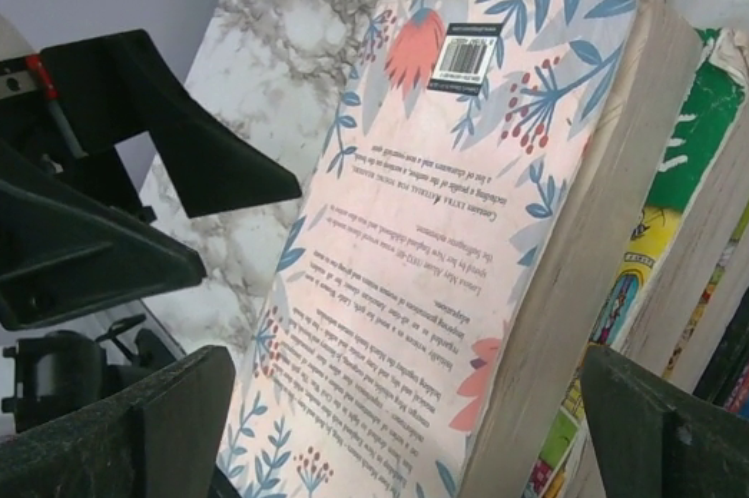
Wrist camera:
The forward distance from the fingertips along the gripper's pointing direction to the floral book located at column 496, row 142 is 6 cm.
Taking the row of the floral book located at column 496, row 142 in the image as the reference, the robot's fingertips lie below it.
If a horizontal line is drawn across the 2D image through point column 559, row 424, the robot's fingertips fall above it.
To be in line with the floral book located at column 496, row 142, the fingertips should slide 3 cm to the right.
